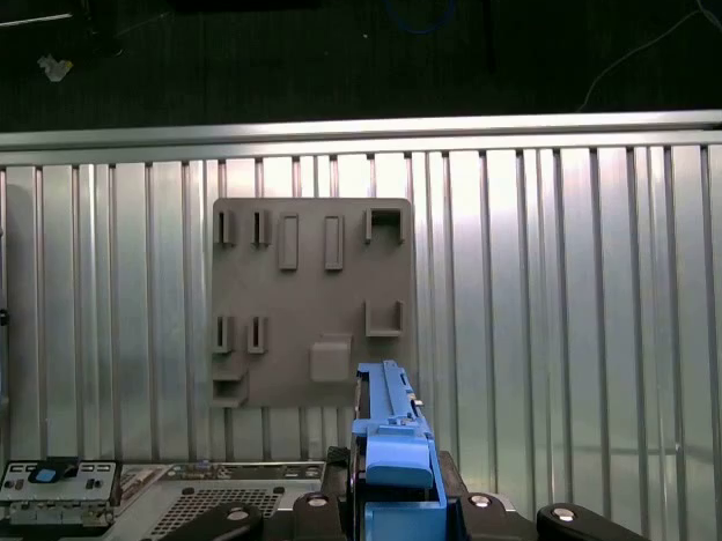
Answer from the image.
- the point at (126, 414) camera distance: 19 inches
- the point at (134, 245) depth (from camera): 19 inches
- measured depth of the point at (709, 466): 19 inches
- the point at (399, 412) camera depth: 6 inches
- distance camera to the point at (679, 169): 19 inches
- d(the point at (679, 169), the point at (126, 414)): 26 inches
